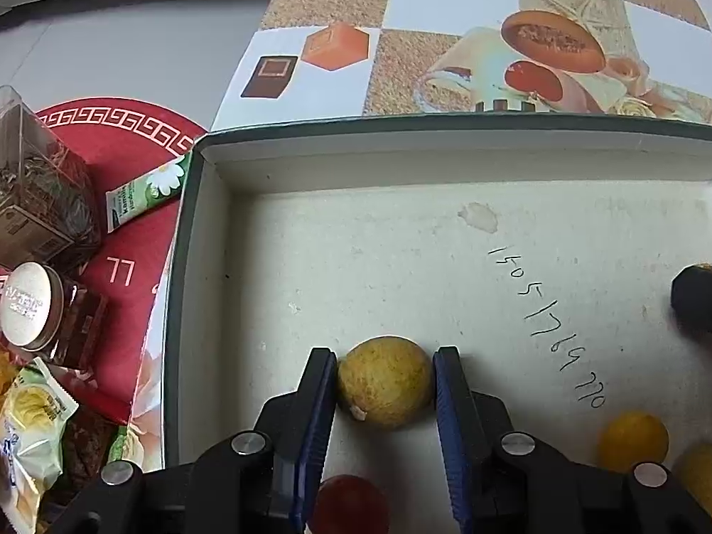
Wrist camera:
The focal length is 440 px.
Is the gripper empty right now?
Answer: No, it has a round yellowish-brown object between its jaws.
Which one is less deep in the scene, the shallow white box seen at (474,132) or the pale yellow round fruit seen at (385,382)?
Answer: The pale yellow round fruit
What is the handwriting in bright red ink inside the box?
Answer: The writing is dark, not red; it's a string of digits.
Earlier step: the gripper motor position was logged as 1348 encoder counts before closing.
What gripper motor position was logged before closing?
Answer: The logged gripper motor position was 1348 encoder counts.
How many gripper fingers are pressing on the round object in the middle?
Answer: Two fingers.
